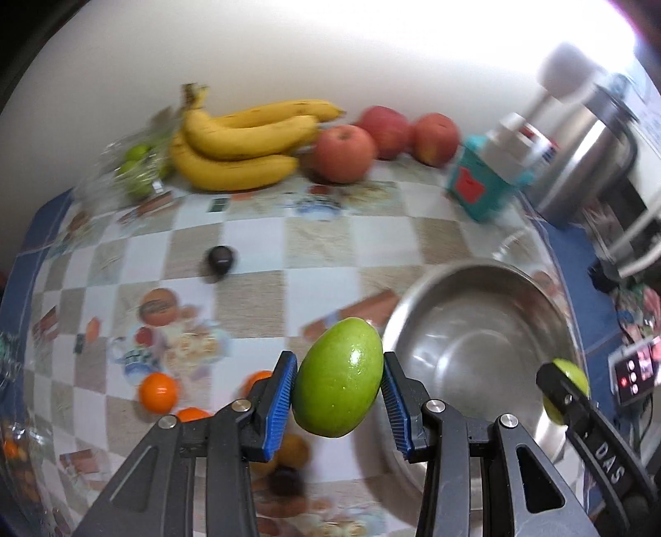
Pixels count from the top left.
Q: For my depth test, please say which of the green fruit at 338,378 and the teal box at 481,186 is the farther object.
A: The teal box, by depth.
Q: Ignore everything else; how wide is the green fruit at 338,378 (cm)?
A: Maybe 3.4 cm.
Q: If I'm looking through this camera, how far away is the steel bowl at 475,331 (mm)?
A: 218 mm.
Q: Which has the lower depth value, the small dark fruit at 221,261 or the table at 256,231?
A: The small dark fruit.
